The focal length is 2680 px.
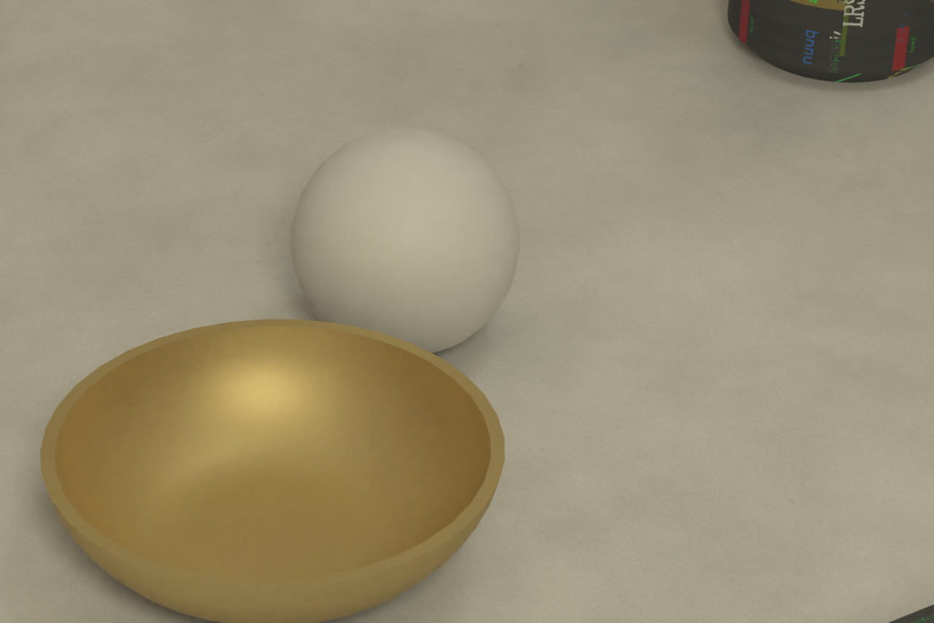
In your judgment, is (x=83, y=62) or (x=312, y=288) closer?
(x=312, y=288)

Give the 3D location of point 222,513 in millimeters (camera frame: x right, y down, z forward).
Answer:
(-54, 44, 586)

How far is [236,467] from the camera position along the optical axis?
23.62 inches

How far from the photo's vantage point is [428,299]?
2.023 feet

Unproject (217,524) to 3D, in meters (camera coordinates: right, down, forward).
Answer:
(-0.054, 0.046, 0.583)

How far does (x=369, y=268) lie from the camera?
2.015 ft

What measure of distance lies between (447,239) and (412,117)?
14.1cm

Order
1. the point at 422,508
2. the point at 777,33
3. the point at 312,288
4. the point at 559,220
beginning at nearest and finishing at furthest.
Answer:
the point at 422,508
the point at 312,288
the point at 559,220
the point at 777,33

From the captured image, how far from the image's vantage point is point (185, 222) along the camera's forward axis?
2.291 feet

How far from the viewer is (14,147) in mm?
729

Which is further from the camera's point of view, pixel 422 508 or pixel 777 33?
pixel 777 33

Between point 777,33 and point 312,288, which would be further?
point 777,33

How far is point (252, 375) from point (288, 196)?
113mm

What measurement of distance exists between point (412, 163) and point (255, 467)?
80 mm

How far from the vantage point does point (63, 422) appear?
57.2 cm

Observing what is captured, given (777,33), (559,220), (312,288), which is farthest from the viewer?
(777,33)

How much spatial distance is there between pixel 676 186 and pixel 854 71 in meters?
0.078

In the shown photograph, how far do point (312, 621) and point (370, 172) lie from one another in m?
0.122

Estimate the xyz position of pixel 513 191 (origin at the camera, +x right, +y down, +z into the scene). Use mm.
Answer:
(12, -32, 716)

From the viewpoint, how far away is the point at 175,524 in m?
0.582

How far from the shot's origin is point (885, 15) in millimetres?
756

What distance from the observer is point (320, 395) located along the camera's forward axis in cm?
60.7

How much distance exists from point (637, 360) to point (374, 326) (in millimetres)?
68
